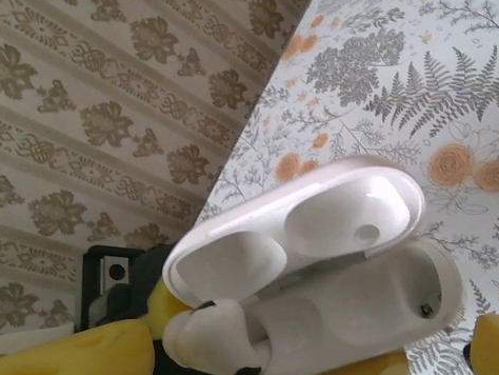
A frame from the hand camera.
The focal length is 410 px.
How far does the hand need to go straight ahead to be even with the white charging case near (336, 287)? 0.8 cm
